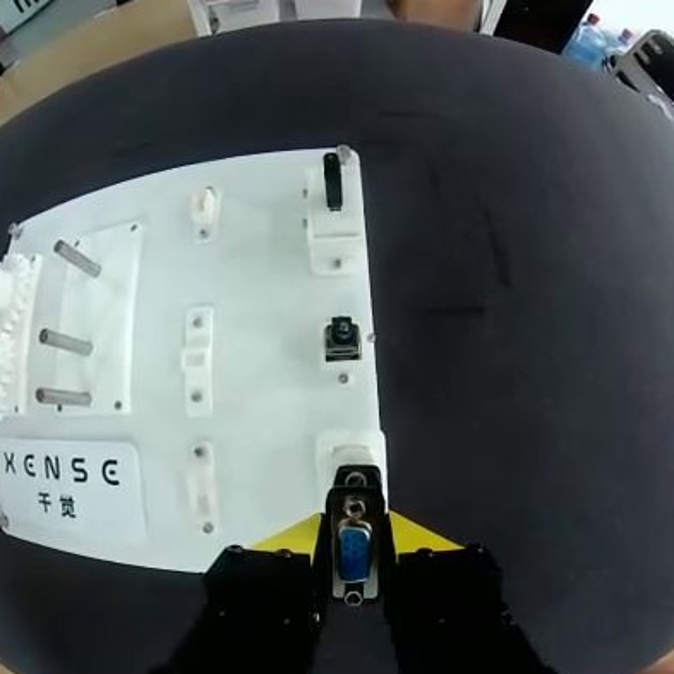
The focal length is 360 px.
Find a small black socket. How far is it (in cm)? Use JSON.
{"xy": [342, 338], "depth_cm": 16.2}
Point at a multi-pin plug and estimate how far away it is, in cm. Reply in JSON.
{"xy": [354, 558], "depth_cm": 9.6}
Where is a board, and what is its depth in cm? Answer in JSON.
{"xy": [273, 417], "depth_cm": 18.0}
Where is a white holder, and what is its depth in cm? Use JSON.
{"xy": [335, 237], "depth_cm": 17.1}
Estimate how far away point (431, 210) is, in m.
0.207
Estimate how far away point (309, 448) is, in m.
0.181
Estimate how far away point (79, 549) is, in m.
0.158
